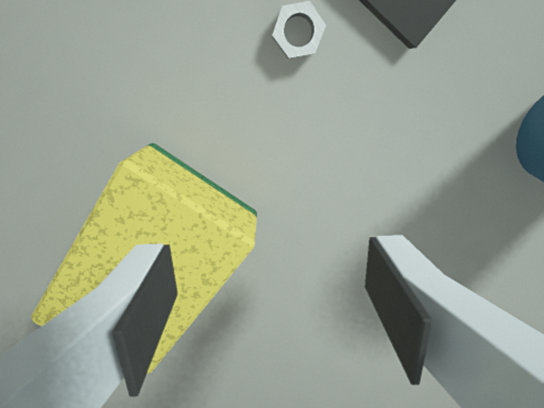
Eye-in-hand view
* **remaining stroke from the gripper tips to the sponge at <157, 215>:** 3.3 cm
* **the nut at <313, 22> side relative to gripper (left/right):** right
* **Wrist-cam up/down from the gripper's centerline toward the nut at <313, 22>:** up
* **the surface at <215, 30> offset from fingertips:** left by 2.3 cm, up by 7.7 cm, forward by 6.8 cm
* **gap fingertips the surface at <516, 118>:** 14.4 cm
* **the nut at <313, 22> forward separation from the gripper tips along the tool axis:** 5.7 cm
